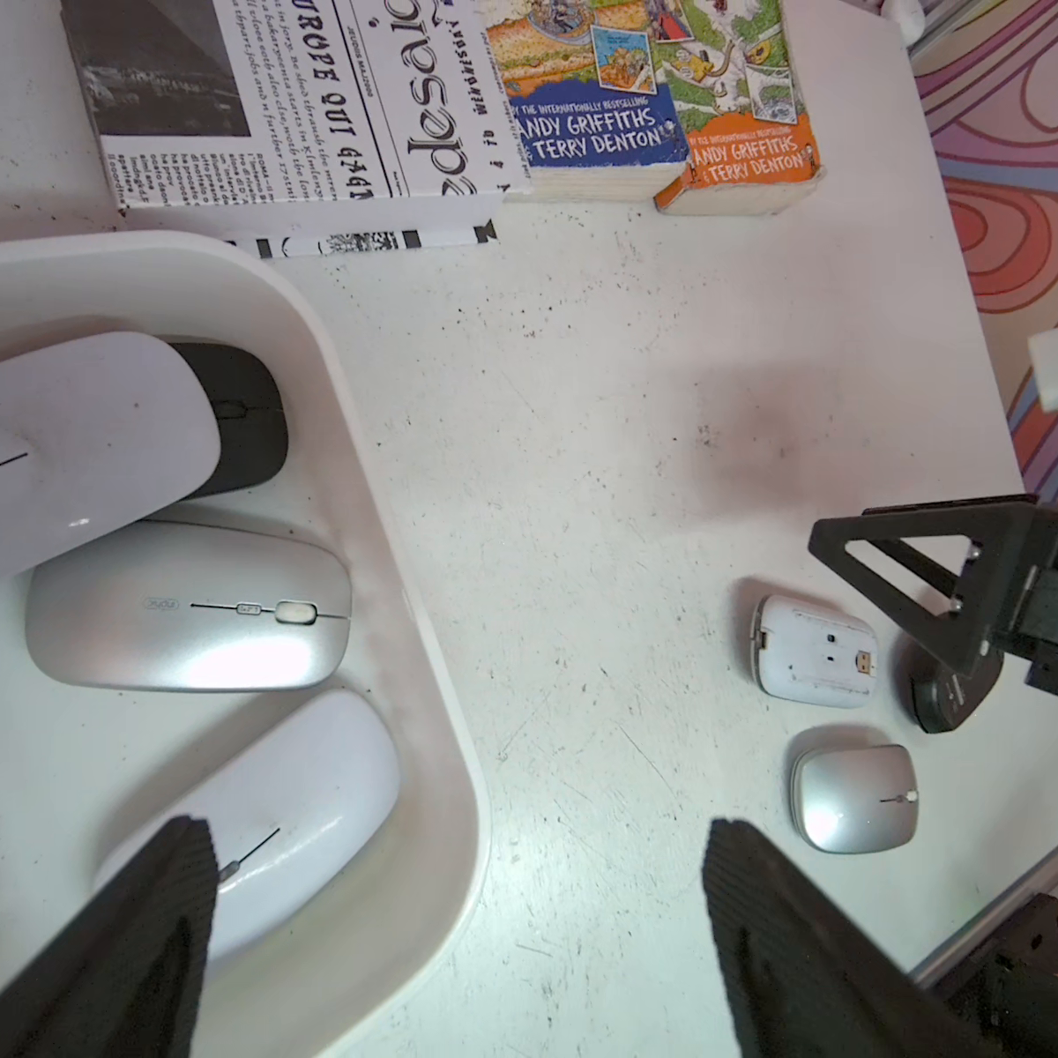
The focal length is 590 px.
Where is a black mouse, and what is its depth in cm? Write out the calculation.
Position in the image: (239, 383)
Endpoints: (224, 345), (239, 488)
Span in the image = sqrt((239 - 224)^2 + (488 - 345)^2) = 144 px
True span: about 5.4 cm
Depth = focal length * true span / span in the image = 590 * 5.4 / 144 = 22.1 cm
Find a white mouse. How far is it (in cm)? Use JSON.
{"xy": [27, 457], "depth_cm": 18.7}
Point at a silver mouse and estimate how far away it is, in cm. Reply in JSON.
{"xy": [174, 607], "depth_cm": 21.2}
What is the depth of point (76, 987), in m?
0.063
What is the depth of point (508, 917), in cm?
27.2
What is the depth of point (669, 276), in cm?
38.2
